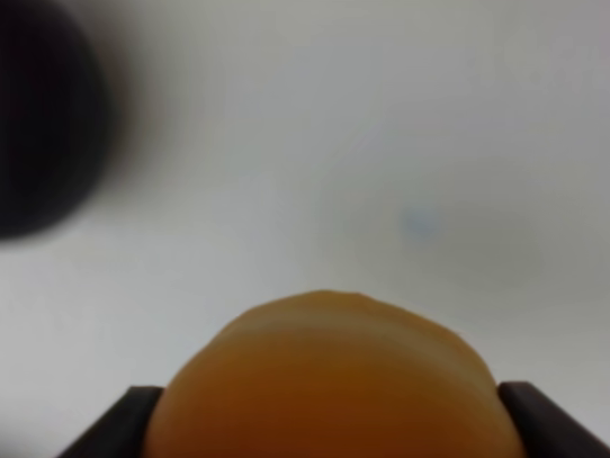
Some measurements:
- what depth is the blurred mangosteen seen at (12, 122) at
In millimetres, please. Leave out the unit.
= 158
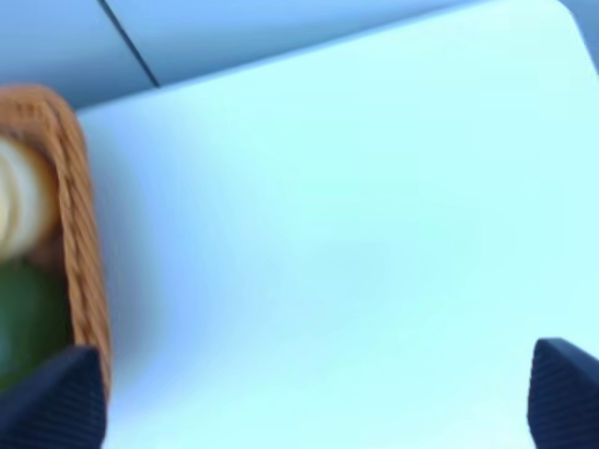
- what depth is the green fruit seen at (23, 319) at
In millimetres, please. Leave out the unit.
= 280
